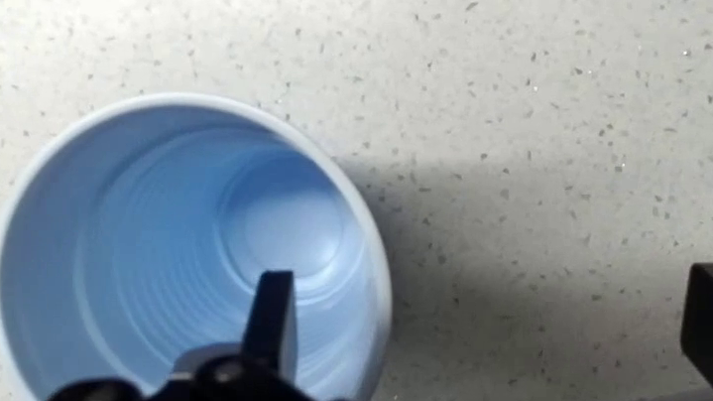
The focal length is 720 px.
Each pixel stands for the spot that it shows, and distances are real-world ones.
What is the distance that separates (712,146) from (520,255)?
0.078 metres

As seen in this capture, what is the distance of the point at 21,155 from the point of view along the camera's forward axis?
0.928 feet

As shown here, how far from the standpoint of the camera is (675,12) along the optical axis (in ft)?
0.839

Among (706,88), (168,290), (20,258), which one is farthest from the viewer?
(706,88)

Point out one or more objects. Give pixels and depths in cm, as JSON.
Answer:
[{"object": "blue cup", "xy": [128, 192], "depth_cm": 20.0}]

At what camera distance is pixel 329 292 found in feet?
0.873

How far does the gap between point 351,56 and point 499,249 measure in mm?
90

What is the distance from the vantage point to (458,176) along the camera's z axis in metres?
0.268

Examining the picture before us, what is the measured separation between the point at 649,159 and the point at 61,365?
0.670 feet

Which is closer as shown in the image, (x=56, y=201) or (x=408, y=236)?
(x=56, y=201)

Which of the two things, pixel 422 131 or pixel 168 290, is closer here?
pixel 168 290

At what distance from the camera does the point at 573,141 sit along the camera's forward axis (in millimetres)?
263

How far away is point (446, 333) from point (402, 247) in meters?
0.037

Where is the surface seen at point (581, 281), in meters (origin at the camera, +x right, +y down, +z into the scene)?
(0.083, 0.030, 0.267)

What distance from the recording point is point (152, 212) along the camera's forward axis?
21.7 cm

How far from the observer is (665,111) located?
25.9cm

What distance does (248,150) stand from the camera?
256 millimetres

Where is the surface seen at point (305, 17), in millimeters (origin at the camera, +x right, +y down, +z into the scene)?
(-19, -67, 268)
